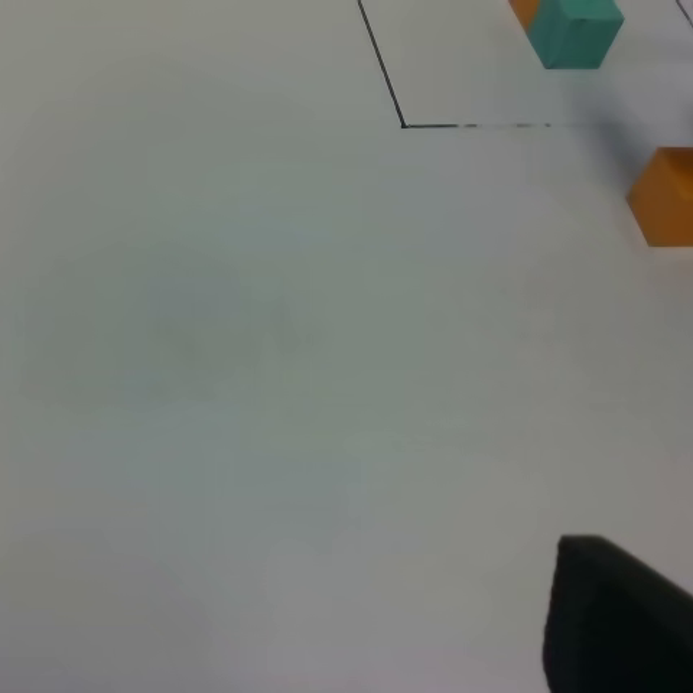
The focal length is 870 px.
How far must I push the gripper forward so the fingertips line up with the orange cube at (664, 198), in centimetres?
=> 37.2 cm.
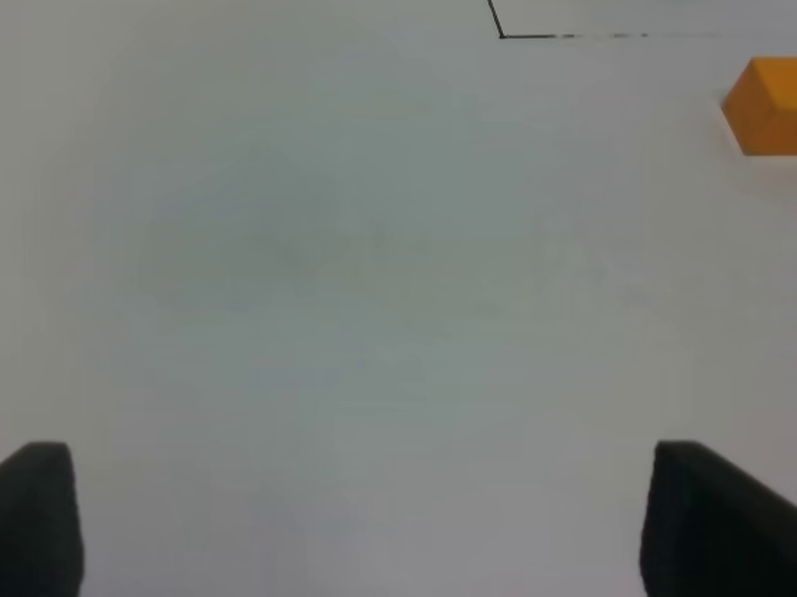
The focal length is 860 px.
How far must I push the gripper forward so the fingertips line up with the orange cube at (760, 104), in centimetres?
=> 37.2 cm.
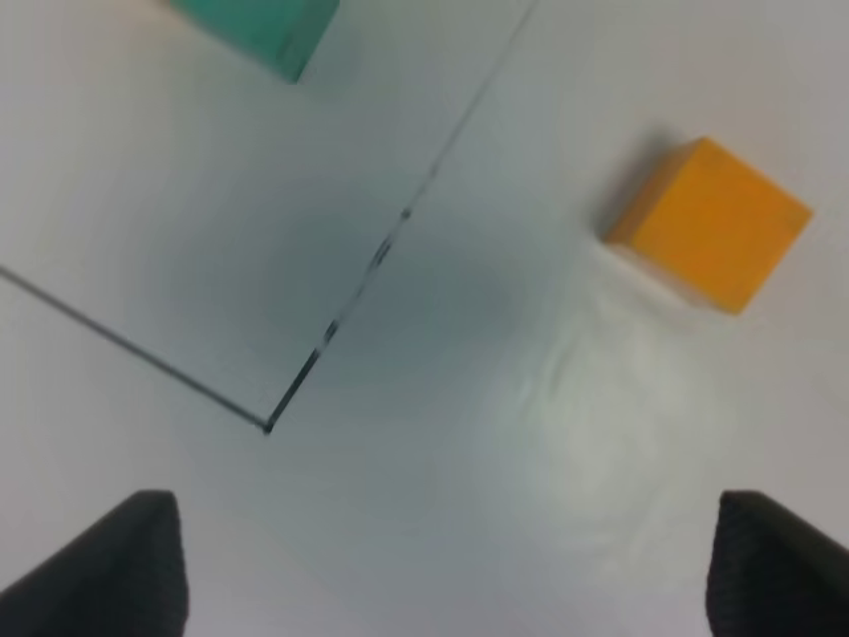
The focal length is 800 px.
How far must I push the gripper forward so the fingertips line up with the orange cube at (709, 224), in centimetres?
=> 13.8 cm.
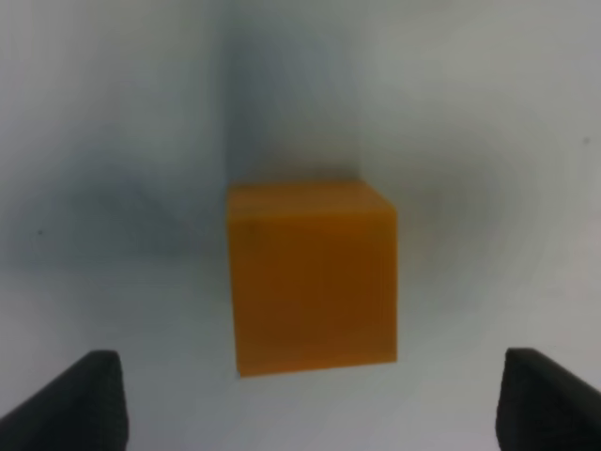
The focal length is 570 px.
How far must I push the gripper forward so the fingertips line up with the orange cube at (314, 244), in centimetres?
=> 2.3 cm.
